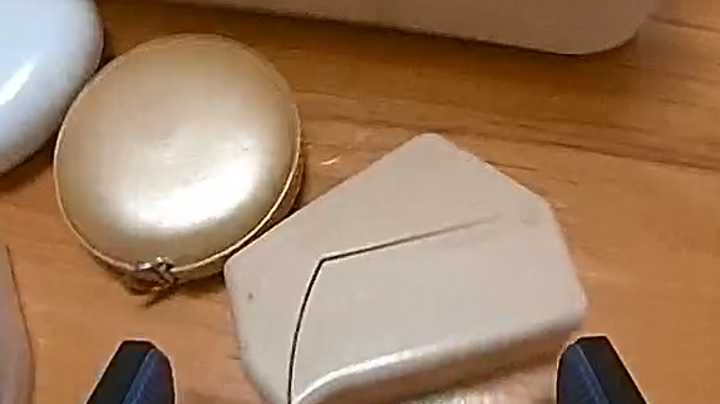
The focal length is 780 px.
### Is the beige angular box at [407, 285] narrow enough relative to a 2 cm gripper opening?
no

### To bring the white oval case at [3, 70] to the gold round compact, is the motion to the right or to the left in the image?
right

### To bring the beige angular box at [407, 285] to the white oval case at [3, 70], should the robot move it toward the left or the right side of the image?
left

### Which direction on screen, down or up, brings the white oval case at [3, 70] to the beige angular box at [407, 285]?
down

